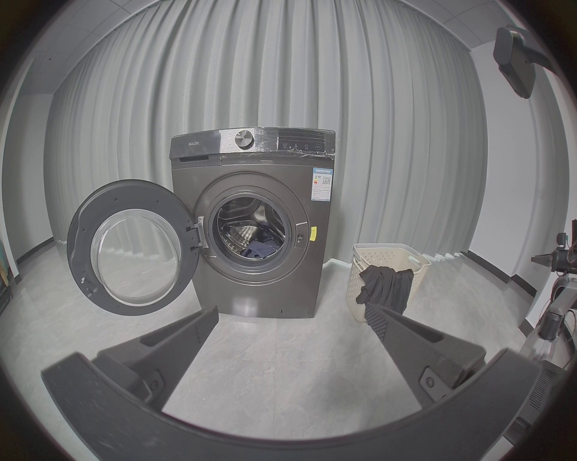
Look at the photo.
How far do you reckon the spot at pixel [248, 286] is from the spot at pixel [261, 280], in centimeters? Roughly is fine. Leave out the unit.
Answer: 7
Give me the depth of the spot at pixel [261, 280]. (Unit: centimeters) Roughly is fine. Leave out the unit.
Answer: 64
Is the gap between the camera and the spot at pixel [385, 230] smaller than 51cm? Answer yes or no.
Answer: No
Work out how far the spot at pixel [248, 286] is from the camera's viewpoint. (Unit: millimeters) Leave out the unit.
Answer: 648
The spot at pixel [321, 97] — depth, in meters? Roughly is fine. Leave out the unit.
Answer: 0.86
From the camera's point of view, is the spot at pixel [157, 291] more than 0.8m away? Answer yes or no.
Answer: No
